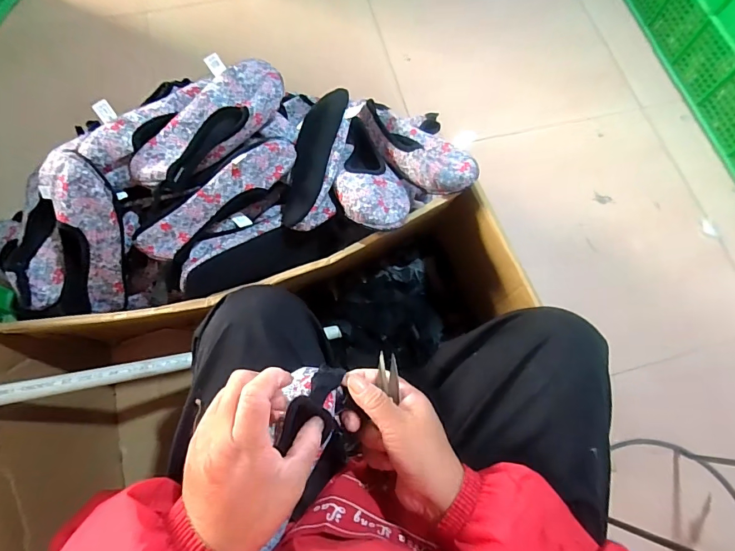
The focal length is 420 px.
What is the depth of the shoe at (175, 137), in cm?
62.1
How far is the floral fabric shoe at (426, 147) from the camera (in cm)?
66.9
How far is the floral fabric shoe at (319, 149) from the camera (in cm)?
64.7
